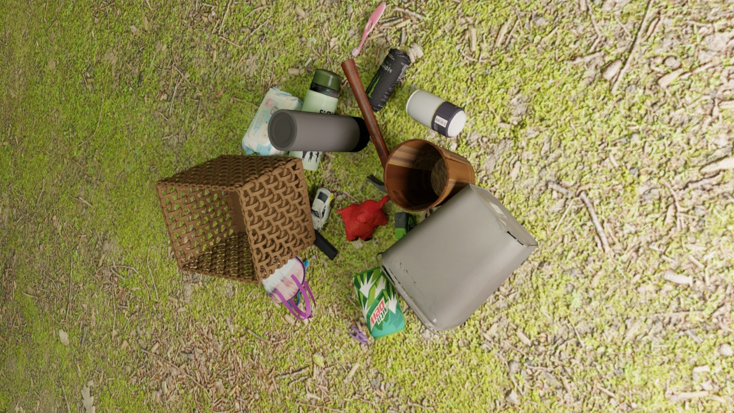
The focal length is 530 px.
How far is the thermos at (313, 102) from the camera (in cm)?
124.0
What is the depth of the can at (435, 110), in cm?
107.5
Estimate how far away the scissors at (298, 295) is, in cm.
132.2
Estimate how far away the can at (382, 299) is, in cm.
114.5
